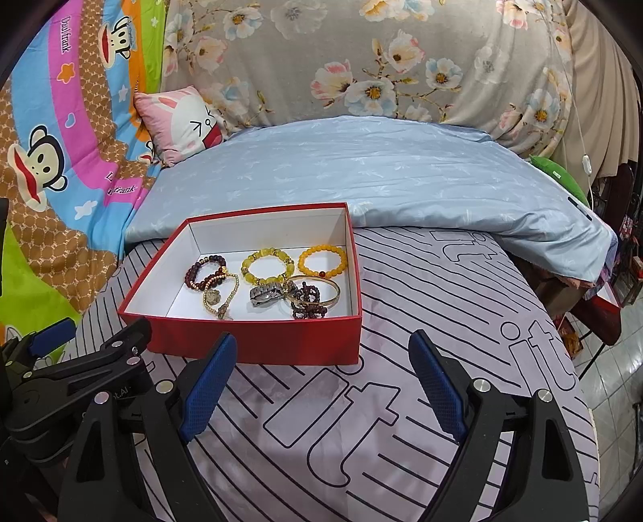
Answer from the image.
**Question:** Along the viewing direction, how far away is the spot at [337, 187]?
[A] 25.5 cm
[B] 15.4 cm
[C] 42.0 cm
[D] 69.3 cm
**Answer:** [C] 42.0 cm

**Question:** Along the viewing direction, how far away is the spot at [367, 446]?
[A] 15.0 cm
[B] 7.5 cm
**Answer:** [A] 15.0 cm

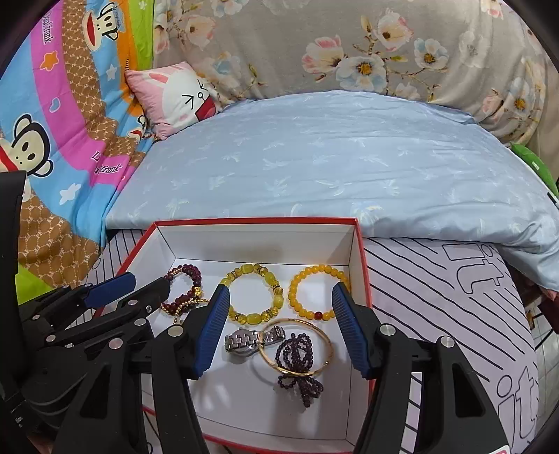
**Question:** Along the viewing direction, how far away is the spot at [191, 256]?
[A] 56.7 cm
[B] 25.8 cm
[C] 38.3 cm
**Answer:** [B] 25.8 cm

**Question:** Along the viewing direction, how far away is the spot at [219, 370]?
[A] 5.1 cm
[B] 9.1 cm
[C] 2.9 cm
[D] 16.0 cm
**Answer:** [D] 16.0 cm

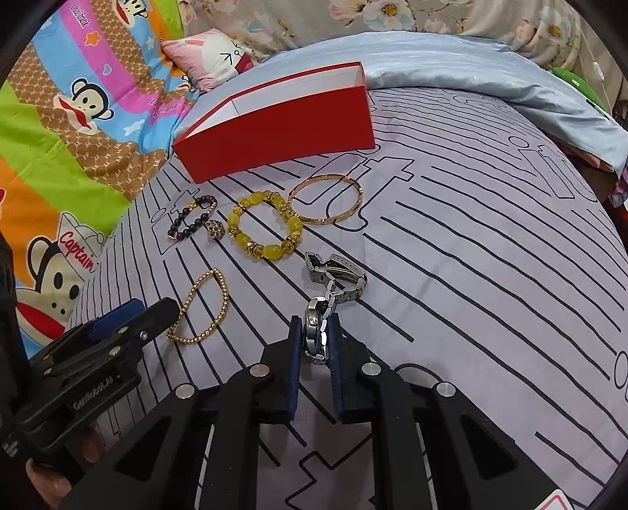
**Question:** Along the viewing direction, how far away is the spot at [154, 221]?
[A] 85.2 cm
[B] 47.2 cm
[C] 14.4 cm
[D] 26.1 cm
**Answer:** [D] 26.1 cm

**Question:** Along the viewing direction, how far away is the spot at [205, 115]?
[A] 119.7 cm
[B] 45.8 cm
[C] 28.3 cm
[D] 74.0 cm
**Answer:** [C] 28.3 cm

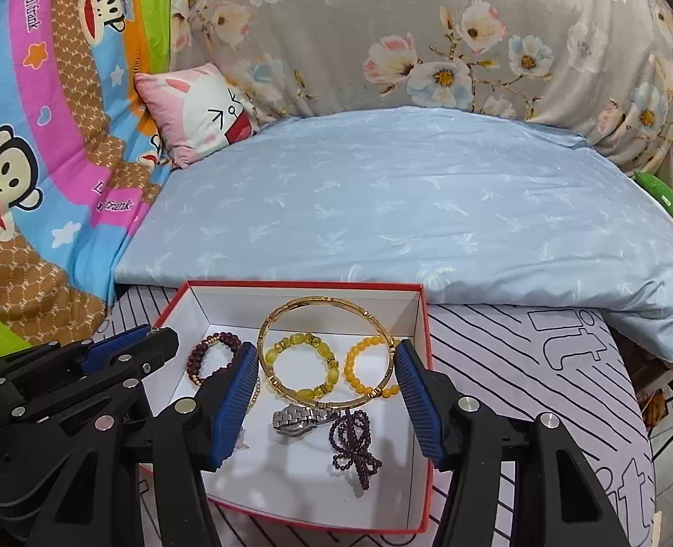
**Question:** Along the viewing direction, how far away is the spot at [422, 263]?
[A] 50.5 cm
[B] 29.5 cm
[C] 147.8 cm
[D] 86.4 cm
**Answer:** [B] 29.5 cm

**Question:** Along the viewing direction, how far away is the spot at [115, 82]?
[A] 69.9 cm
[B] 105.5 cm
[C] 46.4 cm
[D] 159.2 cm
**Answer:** [C] 46.4 cm

